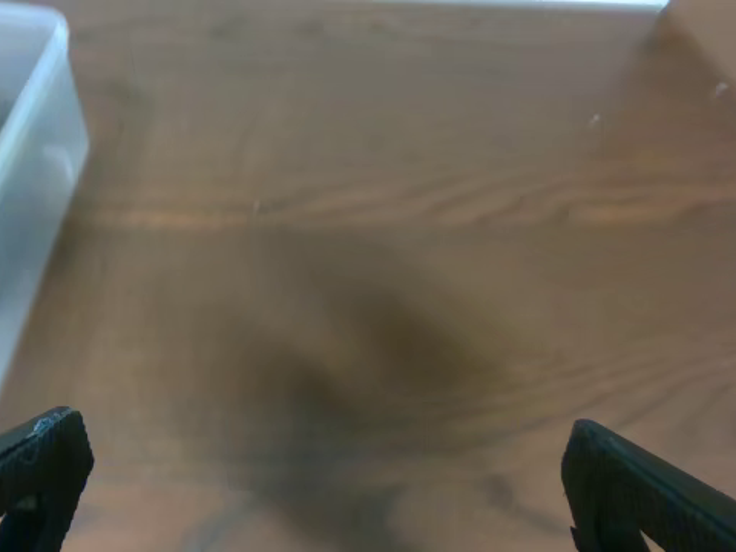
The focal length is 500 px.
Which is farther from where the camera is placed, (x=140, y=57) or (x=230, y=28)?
(x=230, y=28)

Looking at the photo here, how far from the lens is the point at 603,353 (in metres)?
0.338

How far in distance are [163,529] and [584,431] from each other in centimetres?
21.9

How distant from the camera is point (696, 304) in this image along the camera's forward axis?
37.5 centimetres

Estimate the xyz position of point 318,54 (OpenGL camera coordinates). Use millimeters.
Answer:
(-50, 219, -486)

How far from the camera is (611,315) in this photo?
0.357 m

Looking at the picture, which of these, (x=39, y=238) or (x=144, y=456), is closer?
(x=144, y=456)

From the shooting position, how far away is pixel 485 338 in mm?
328

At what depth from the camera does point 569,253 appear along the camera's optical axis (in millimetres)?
384

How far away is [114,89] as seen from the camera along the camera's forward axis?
16.18 inches

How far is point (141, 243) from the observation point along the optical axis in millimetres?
325

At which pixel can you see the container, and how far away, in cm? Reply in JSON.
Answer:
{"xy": [17, 154], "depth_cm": 24.6}

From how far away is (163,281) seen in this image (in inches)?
12.25

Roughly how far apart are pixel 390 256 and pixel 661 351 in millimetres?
188

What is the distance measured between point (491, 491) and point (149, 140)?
347mm

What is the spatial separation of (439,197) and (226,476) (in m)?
0.255

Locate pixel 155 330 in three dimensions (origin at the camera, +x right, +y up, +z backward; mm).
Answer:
(-129, -33, -291)
